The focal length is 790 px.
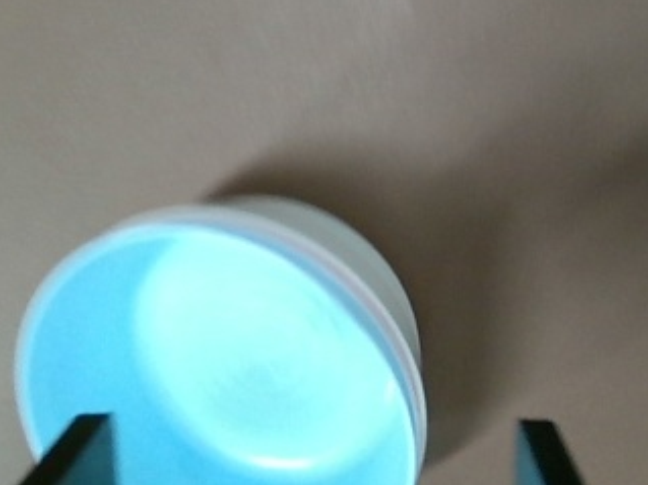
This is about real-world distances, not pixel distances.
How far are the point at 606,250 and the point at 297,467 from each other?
0.13 meters

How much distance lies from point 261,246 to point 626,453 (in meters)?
0.14

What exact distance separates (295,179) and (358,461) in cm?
9.8

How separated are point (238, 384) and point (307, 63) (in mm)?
116

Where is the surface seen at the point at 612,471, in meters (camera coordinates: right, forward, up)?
(0.097, 0.266, -0.076)

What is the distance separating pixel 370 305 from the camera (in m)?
0.22

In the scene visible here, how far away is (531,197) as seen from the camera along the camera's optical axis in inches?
9.48

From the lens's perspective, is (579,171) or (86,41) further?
(86,41)

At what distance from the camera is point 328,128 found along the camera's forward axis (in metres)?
0.25

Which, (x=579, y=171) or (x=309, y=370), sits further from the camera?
(x=309, y=370)

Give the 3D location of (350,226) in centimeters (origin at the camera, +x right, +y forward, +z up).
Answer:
(0.9, 26.3, 0.6)

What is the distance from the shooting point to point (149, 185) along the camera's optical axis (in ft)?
0.92

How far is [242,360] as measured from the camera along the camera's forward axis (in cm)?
28.3

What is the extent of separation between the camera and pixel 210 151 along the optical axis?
268mm

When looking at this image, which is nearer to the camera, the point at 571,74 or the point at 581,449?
the point at 571,74

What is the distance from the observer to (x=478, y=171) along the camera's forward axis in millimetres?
243

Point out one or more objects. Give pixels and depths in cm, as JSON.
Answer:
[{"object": "blue bowl", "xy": [236, 408], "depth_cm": 29.1}]

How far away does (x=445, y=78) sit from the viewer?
23.5cm
